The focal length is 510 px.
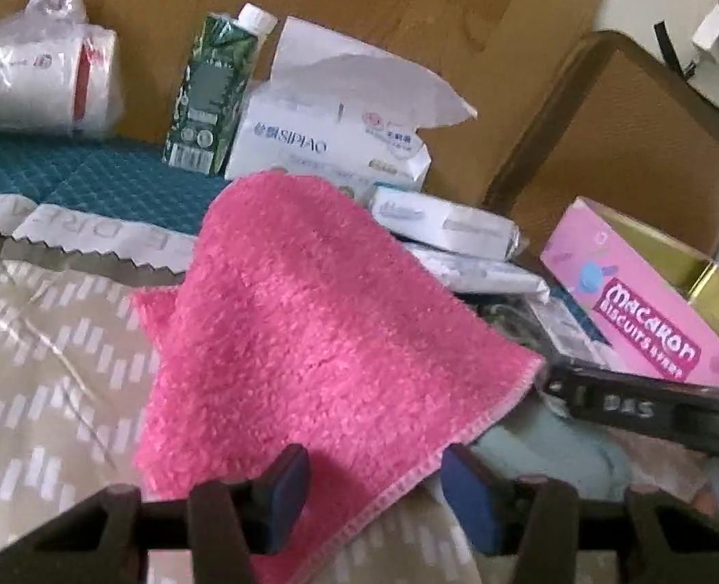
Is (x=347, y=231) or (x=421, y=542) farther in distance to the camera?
(x=347, y=231)

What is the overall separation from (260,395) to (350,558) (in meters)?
0.059

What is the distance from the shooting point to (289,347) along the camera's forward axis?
0.555ft

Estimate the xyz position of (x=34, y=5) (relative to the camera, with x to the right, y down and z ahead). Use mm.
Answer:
(-256, -231, 293)

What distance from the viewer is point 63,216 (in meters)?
0.234

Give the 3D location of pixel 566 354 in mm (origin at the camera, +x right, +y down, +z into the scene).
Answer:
(127, 37, 294)

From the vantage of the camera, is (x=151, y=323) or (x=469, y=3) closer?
(x=151, y=323)

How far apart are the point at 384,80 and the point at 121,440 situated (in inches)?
10.73

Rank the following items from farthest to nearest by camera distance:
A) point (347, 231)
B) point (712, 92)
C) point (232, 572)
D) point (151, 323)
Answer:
point (712, 92) → point (347, 231) → point (151, 323) → point (232, 572)

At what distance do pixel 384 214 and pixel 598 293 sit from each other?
0.599ft

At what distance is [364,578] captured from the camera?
13.7 cm

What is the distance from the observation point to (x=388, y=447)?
15.4 centimetres

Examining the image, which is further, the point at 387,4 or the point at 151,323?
the point at 387,4

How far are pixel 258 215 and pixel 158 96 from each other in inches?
10.43

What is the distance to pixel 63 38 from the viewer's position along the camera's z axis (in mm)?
282

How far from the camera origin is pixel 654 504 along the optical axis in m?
0.074

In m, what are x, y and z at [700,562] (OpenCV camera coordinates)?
(0.051, 0.039, 0.055)

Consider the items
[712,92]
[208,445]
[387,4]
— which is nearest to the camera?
[208,445]

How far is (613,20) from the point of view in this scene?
41.9 cm

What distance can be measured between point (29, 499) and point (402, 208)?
0.900 ft

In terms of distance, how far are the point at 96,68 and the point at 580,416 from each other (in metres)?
0.354

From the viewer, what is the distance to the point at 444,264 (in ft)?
0.939

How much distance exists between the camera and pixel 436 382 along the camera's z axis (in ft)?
0.554
